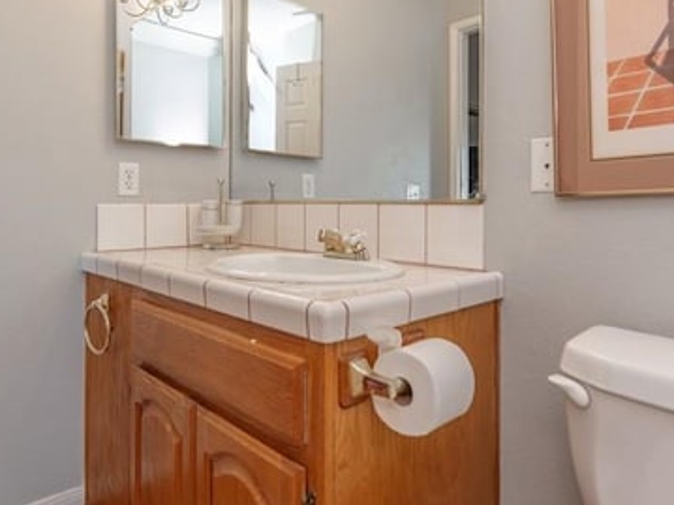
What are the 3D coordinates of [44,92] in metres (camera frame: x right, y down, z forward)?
(-0.85, -0.47, 1.38)

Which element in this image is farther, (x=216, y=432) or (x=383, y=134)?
(x=383, y=134)

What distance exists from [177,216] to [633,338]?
1.39 m

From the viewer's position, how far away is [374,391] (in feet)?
2.46

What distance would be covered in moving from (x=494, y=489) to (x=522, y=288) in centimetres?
44

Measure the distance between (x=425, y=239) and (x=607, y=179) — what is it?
0.43 m

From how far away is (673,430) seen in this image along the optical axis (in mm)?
680

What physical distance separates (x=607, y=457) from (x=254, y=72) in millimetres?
1507

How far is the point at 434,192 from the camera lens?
3.82ft

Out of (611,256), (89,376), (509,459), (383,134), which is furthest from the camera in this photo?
(89,376)

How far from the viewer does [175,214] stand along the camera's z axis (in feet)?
5.55

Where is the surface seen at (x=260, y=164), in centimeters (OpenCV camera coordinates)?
(-27, -32, 172)

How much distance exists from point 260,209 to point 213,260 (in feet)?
1.28

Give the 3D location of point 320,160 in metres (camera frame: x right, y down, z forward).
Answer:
(-0.05, -0.29, 1.50)

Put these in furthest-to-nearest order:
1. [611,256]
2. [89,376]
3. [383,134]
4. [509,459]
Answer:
[89,376] → [383,134] → [509,459] → [611,256]

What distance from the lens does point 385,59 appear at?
4.20 feet

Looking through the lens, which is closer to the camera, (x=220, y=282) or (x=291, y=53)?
(x=220, y=282)

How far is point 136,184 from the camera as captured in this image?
1.59 metres

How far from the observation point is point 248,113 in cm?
173

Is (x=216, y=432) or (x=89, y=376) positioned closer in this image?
(x=216, y=432)

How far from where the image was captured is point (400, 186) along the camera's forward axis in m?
1.24

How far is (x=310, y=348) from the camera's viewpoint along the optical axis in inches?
30.1

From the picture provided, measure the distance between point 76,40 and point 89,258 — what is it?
0.66m
